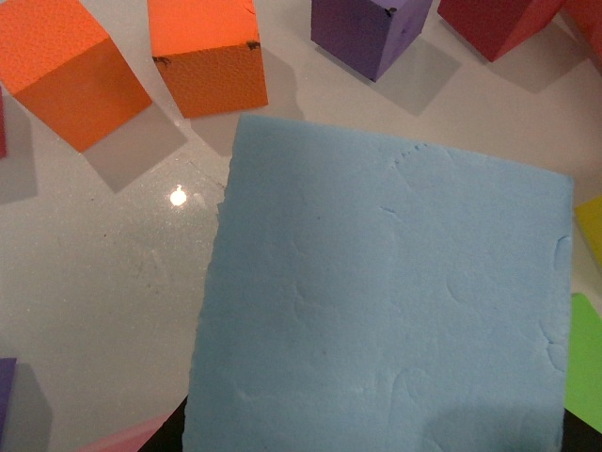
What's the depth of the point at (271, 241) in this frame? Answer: ~61 millimetres
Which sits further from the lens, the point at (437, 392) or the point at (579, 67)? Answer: The point at (579, 67)
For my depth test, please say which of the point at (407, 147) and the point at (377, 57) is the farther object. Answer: The point at (377, 57)
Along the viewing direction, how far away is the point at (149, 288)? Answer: ~227 millimetres
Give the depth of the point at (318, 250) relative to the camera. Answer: ~61 millimetres
